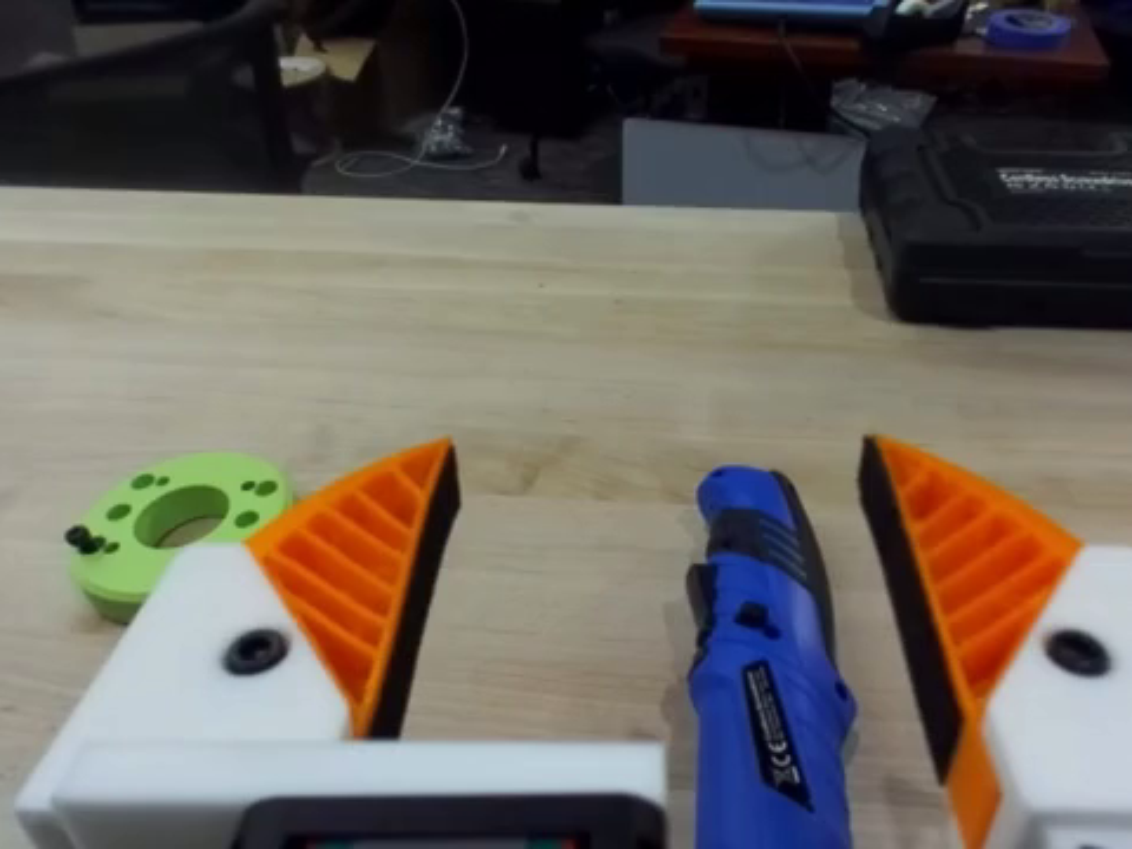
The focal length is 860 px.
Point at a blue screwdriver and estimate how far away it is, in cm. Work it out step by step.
Pixel: (767, 649)
Edge pixels: (693, 659), (835, 655)
Size in pixels = √((835 - 693)² + (659 - 655)²) = 142 px
Actual size ≈ 4.9 cm
Depth = focal length × actual size / size in pixels = 860 × 4.9 / 142 = 29.7 cm
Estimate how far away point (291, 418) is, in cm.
45.4
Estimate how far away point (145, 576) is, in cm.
34.3
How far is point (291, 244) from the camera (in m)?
0.605
